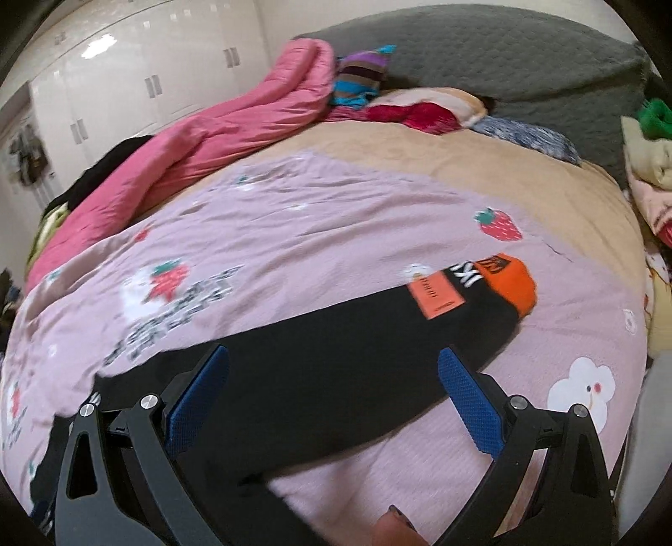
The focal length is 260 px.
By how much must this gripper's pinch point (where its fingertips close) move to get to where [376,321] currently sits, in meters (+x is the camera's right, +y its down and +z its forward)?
(0.038, 0.006, 0.105)

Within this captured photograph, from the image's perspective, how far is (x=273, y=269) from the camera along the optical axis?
1.003ft

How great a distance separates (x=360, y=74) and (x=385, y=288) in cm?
109.8

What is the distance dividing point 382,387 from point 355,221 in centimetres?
21.7

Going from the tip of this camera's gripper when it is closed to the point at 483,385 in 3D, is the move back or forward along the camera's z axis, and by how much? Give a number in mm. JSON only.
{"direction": "back", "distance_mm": 55}

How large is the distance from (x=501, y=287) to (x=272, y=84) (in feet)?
4.084

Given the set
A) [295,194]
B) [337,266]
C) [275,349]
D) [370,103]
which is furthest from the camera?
[370,103]

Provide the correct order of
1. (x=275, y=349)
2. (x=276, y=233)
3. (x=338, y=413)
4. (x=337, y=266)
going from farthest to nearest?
(x=276, y=233), (x=337, y=266), (x=275, y=349), (x=338, y=413)

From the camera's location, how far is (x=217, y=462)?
0.146 m

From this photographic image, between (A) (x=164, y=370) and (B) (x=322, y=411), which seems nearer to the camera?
(B) (x=322, y=411)

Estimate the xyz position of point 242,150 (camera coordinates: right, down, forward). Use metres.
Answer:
(-0.313, -0.427, 0.770)

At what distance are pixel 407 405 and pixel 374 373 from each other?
0.038m

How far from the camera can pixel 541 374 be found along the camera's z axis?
157 millimetres

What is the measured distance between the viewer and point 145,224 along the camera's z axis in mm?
526

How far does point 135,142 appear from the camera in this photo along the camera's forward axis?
2.274ft

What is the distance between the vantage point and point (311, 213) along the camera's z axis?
38.6 cm

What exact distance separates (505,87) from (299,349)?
1142 mm

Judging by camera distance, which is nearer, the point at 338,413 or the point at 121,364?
the point at 338,413

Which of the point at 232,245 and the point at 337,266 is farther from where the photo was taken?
the point at 232,245

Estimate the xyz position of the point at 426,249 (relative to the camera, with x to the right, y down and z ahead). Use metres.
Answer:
(0.109, -0.031, 0.291)

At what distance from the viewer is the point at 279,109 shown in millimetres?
858

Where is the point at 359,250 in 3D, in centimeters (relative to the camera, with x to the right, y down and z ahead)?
(3.0, -3.0, 30.2)

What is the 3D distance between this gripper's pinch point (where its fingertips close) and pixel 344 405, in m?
0.079

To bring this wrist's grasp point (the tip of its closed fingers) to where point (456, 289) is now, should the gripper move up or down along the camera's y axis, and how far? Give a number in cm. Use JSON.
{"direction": "up", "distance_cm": 2.3}

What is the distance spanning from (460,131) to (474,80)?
38.1cm

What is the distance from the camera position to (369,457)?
149 millimetres

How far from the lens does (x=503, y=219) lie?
0.999 ft
